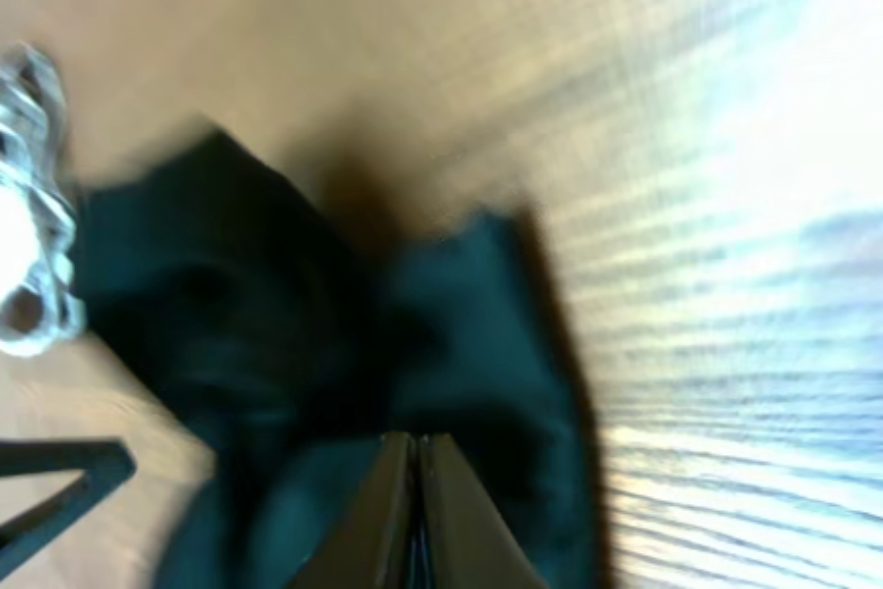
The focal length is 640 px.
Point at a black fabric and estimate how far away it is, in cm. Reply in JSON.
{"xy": [307, 352], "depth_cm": 25.1}
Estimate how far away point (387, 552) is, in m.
0.061
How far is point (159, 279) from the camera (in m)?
0.231
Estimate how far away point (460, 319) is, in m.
0.244
